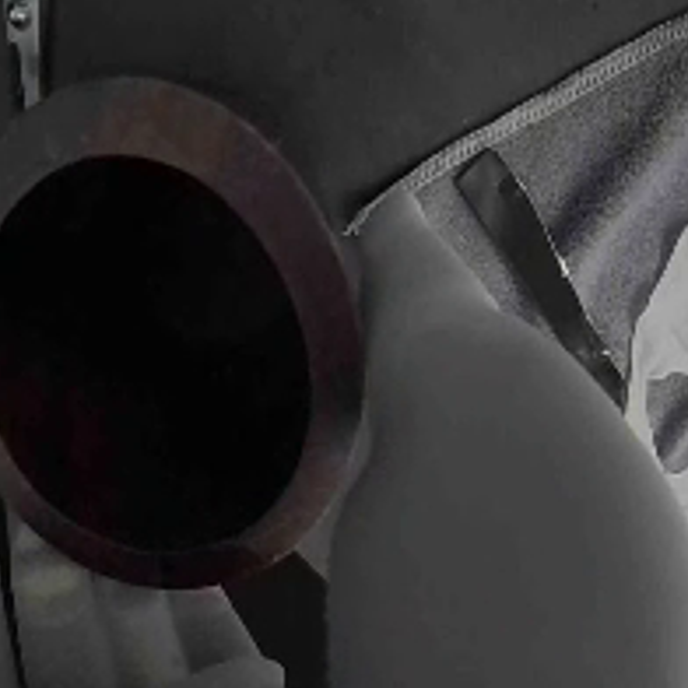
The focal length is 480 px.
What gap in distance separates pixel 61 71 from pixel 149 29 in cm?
4.4

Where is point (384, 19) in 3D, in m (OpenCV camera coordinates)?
(0.015, -0.086, 0.146)

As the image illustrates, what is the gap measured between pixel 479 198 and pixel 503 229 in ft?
0.043

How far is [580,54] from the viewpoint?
0.140 metres

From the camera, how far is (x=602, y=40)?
5.35 inches

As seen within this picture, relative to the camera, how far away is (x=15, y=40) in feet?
0.489

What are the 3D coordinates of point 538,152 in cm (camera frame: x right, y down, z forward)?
(6.8, -5.4, 15.6)

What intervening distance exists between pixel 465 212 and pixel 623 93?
2.57 inches

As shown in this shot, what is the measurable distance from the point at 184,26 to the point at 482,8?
102mm

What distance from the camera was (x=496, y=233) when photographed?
0.170 meters

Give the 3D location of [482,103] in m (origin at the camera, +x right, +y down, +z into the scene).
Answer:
(0.048, -0.066, 0.154)

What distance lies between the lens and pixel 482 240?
0.174 metres

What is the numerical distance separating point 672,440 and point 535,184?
0.123 meters

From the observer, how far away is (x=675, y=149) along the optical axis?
0.461ft

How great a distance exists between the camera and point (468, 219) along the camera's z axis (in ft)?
0.563

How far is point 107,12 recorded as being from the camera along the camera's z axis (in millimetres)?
153

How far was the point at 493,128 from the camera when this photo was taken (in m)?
0.155

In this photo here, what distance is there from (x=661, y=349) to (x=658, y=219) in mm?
47
